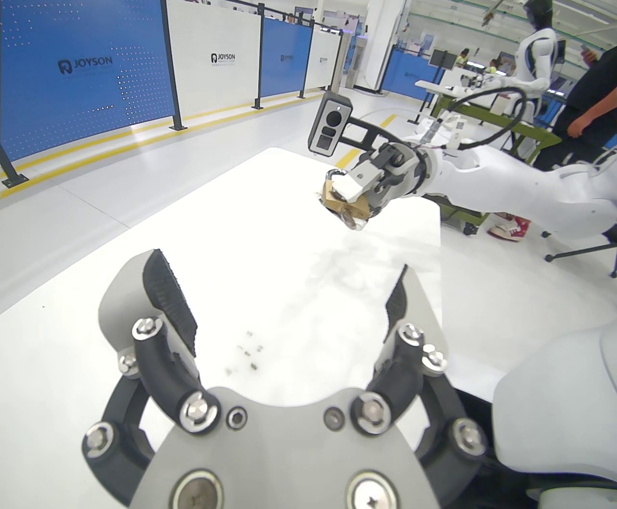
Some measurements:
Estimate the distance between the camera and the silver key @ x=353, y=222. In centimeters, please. 21.7
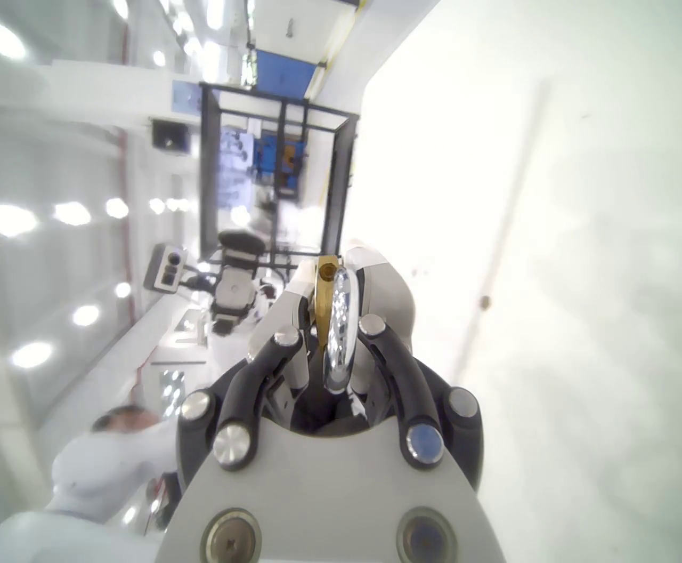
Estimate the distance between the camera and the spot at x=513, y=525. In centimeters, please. 17.8
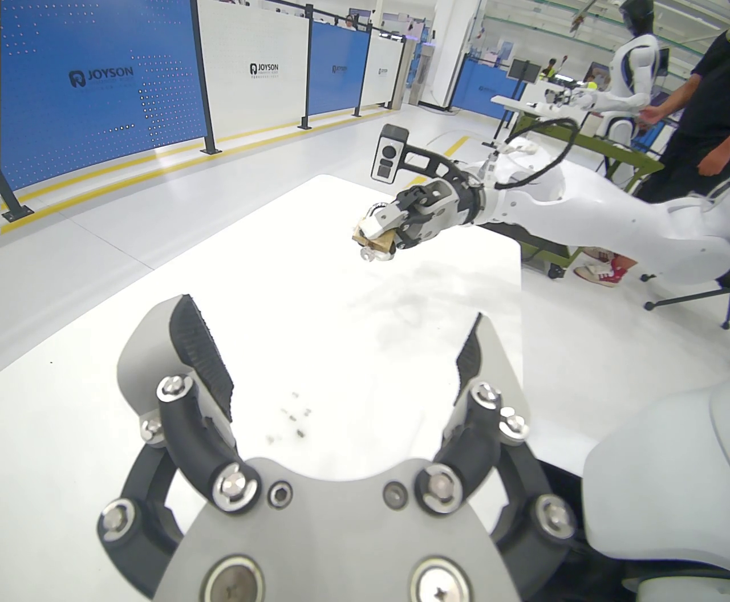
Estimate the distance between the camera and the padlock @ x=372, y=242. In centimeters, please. 29.6
